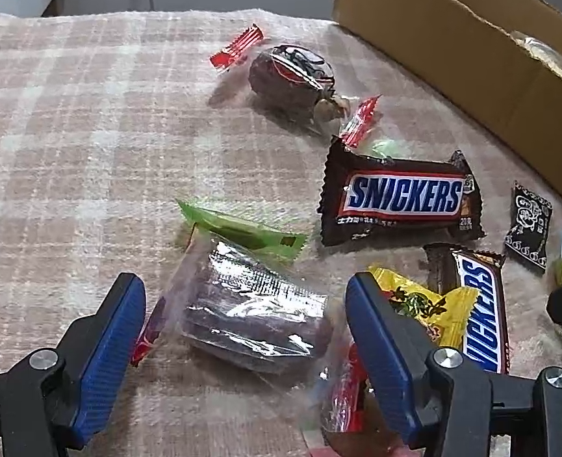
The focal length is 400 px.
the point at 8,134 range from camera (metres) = 0.15
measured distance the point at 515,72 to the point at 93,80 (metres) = 0.23
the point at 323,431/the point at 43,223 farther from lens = point at 43,223
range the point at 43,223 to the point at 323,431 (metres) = 0.13
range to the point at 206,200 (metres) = 0.16
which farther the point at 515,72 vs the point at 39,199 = point at 515,72
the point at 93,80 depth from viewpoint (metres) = 0.18
